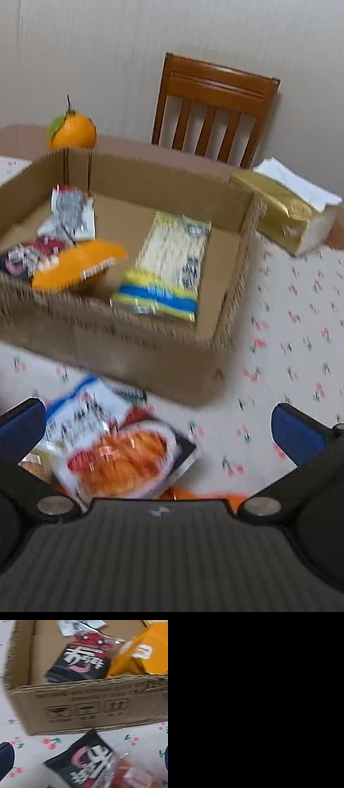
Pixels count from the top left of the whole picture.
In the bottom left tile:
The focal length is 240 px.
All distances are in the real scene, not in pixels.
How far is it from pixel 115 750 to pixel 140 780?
0.06 meters

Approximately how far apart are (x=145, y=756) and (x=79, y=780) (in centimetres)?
7.0

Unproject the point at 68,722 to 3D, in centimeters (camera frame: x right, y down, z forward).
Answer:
(-1.4, 1.7, 21.9)

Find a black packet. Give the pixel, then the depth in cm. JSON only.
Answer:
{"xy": [89, 765], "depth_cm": 20.5}

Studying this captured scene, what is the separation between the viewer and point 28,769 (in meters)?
0.22

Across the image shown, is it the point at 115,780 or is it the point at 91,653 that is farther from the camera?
the point at 91,653

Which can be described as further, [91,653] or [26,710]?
[91,653]

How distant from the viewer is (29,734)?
0.770 feet

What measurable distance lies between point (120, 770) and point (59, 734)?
0.273 ft

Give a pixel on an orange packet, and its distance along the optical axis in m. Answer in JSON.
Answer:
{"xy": [144, 654], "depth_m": 0.197}

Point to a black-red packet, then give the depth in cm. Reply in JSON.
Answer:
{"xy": [83, 661], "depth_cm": 24.6}

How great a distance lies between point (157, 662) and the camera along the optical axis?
194mm

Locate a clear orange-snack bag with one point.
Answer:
(134, 787)

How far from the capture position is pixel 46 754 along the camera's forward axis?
22.7cm

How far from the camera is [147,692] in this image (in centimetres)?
19.1

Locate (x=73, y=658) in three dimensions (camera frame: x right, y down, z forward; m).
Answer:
(-0.011, -0.047, 0.247)

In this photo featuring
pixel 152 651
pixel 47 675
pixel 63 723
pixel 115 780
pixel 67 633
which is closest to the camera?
pixel 115 780

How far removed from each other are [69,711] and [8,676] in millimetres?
58

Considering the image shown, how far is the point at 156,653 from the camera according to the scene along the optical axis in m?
0.20

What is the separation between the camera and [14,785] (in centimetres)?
21.0

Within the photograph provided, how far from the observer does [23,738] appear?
237mm

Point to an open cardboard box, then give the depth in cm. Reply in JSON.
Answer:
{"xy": [137, 697], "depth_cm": 19.7}
